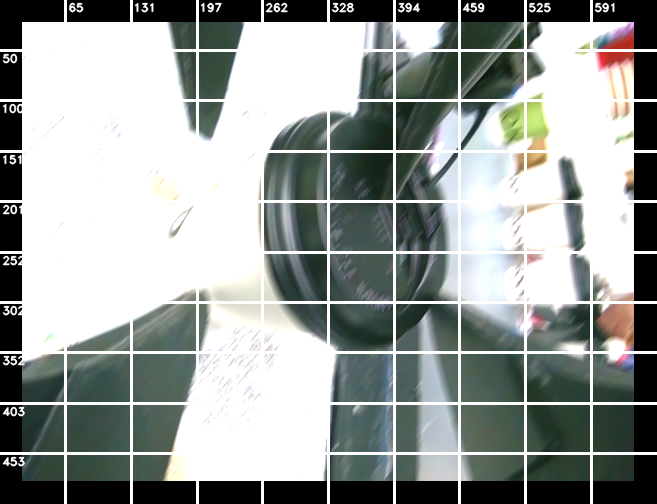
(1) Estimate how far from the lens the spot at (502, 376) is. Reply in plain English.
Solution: About 89 millimetres from the camera.
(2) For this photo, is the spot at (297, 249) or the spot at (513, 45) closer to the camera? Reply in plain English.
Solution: The spot at (297, 249) is nearer the lens.
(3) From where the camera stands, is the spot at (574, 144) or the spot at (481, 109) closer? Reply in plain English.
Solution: It's the spot at (481, 109).
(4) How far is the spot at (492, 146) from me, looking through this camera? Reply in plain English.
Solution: It's about 729 millimetres away.
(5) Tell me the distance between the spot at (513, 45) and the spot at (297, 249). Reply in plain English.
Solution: Somewhere around 297 millimetres.
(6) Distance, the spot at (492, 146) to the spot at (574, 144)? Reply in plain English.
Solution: Estimated: 1702 millimetres.
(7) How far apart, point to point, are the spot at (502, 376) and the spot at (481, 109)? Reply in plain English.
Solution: I get 331 millimetres.
